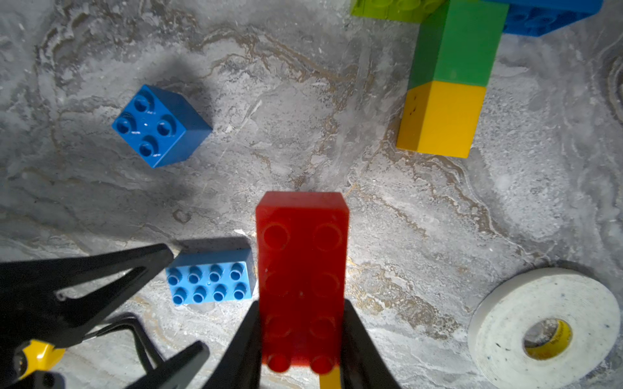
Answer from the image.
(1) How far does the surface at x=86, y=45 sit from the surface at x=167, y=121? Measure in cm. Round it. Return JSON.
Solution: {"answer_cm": 8}
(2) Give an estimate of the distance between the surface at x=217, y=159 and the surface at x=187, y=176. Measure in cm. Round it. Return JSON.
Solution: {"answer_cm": 3}
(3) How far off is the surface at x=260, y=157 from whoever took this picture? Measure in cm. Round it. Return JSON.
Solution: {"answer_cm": 15}
